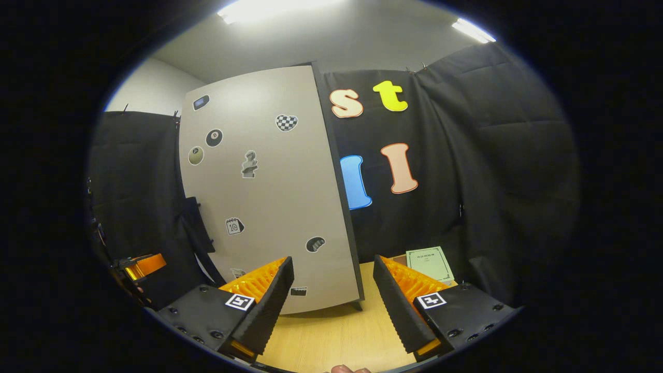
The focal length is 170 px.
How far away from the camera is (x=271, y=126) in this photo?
13.00 inches

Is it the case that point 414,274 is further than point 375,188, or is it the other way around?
point 375,188

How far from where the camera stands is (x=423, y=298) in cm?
6.3

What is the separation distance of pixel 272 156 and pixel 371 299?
66.5cm

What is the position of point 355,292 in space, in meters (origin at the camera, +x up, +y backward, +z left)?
(-0.352, -0.408, -0.067)

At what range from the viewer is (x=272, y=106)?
322mm

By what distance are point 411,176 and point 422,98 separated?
0.624m

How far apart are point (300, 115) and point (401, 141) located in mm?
699

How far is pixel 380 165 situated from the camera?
2.794ft

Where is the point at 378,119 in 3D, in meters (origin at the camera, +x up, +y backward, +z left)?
(0.463, -0.843, -0.266)

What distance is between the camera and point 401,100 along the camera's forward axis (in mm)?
833

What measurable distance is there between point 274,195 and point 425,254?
0.639 m

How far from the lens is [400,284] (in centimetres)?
9.0

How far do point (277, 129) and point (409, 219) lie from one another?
0.844m

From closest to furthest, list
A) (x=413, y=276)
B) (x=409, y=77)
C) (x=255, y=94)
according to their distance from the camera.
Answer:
1. (x=413, y=276)
2. (x=255, y=94)
3. (x=409, y=77)

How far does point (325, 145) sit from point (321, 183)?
9.5 centimetres

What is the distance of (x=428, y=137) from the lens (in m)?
0.815

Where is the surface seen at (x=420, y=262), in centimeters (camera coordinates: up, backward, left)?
(-32.6, -53.3, -35.0)

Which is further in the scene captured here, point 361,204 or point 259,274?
point 361,204

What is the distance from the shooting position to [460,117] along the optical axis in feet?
1.966

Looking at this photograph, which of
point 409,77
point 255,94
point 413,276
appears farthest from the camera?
point 409,77

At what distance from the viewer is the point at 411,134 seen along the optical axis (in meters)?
0.838

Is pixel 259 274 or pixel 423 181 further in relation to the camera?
pixel 423 181
